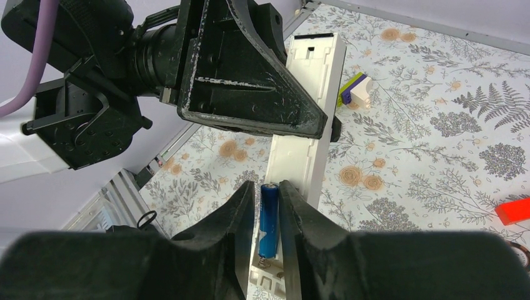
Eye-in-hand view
Loading items starting from the right side of the image, is the red block near (512,212) loaded after or before the blue battery near (269,189)? before
Would moving the gripper rightward in the image take it from the red block near (512,212) toward the blue battery near (269,189)? no
Considering only the red block near (512,212) and the blue battery near (269,189), is the blue battery near (269,189) in the background or the foreground? the foreground
A helper must lay a rope straight from the camera to one object. Which requires the shortest rope, the red block near (512,212) or the blue battery near (269,189)? the blue battery
